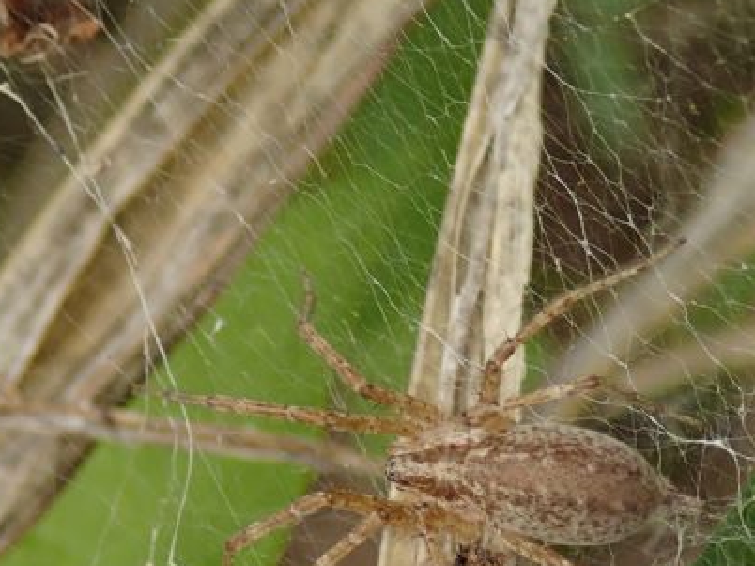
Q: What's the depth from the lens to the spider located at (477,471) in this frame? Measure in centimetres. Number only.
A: 7.9
